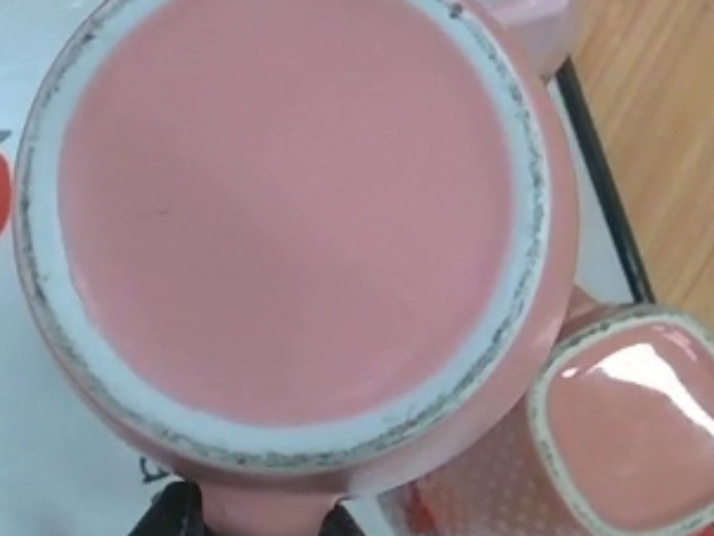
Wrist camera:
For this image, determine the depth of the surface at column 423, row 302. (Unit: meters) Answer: 0.107 m
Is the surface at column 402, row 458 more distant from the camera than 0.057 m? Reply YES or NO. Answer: YES
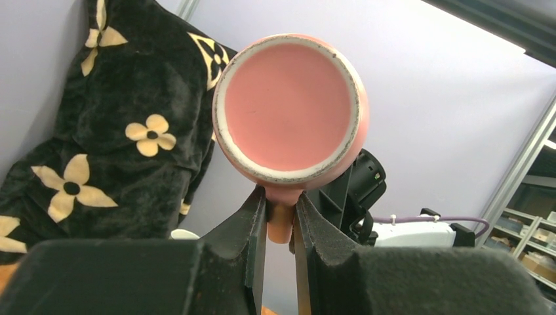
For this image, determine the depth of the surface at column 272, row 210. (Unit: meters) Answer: 0.129 m
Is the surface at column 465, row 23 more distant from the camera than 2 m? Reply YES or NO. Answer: NO
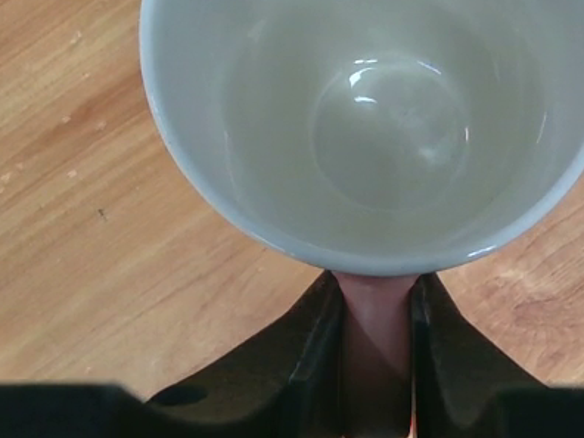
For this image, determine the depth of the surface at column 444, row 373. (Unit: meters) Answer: 0.081 m
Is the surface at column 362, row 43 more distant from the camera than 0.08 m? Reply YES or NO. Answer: YES
